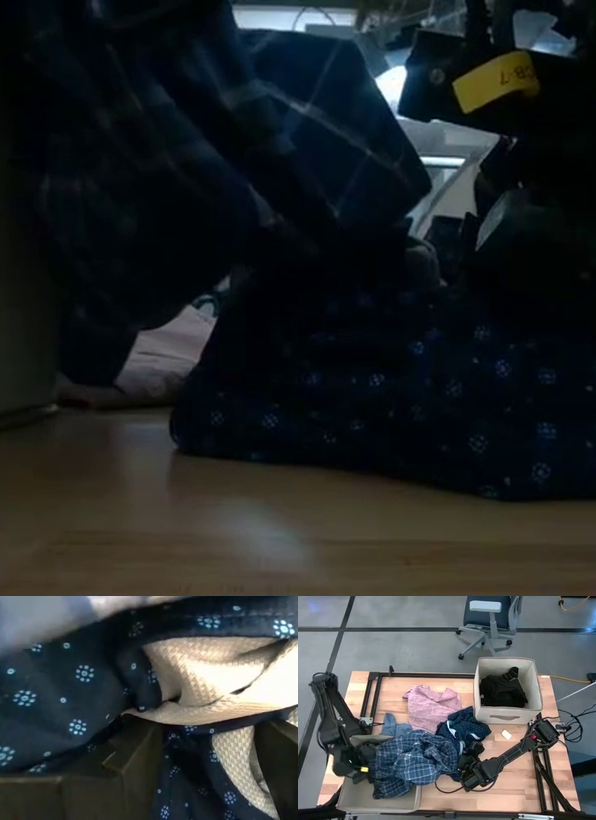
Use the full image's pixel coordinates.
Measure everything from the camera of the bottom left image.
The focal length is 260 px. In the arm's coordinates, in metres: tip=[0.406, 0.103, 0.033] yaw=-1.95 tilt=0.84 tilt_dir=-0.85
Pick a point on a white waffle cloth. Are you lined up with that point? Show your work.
White waffle cloth: at (239, 765)
Going straight down, the gripper lands at: (209, 722)
Error right in the picture ~ 0.004 m
Error up in the picture ~ -0.018 m
Picture right, in the arm's axes = (cos(yaw), sin(yaw)) = (cos(-1.95), sin(-1.95)) = (-0.370, -0.929)
Picture up, in the arm's axes = (-sin(yaw), cos(yaw)) = (0.929, -0.370)
Move = error right * picture right + error up * picture up = 0.004 * (-0.370, -0.929) + (-0.018) * (0.929, -0.370) = (-0.018, 0.003) m
New position = tip + move = (0.406, 0.103) + (-0.018, 0.003) = (0.388, 0.106) m
Distance to move = sqrt((-0.018)**2 + 0.003**2) = 0.018 m
Lined up (within 0.02 m)? 0.018 < 0.02, so yes
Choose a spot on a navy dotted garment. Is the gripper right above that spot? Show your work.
Navy dotted garment: at (195, 772)
Going straight down, the gripper lands at: (209, 722)
Error right in the picture ~ -0.003 m
Error up in the picture ~ -0.019 m
Picture right, in the arm's axes = (cos(yaw), sin(yaw)) = (cos(-1.95), sin(-1.95)) = (-0.370, -0.929)
Picture up, in the arm's axes = (-sin(yaw), cos(yaw)) = (0.929, -0.370)
Move = error right * picture right + error up * picture up = -0.003 * (-0.370, -0.929) + (-0.019) * (0.929, -0.370) = (-0.017, 0.010) m
New position = tip + move = (0.406, 0.103) + (-0.017, 0.010) = (0.389, 0.113) m
Distance to move = sqrt((-0.017)**2 + 0.010**2) = 0.01972 m
Lined up (within 0.02 m)? 0.01972 < 0.02, so yes
